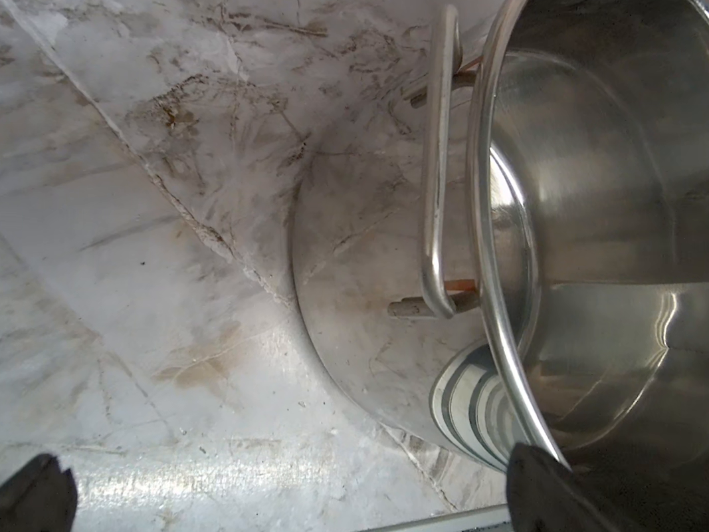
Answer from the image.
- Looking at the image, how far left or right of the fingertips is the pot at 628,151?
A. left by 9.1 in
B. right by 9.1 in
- B
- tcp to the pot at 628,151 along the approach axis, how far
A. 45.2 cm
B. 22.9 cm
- B
